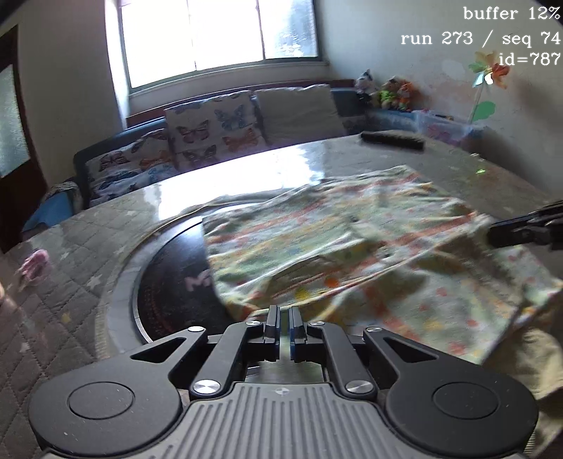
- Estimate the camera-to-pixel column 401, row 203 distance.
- Maybe 31.4 centimetres.
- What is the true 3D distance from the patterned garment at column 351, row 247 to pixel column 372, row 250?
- It's about 2.1 centimetres.
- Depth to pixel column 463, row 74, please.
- 113.0 centimetres, roughly.
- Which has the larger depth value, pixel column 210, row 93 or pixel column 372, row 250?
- That's pixel column 210, row 93.
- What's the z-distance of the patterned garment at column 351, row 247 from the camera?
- 25.0 centimetres.
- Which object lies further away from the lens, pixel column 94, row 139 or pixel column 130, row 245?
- Pixel column 94, row 139, I'd say.
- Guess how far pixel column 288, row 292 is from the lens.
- I'd say 21.8 centimetres.
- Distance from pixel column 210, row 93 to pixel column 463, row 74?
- 212.5 centimetres
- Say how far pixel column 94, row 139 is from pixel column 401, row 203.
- They're about 200.9 centimetres apart.
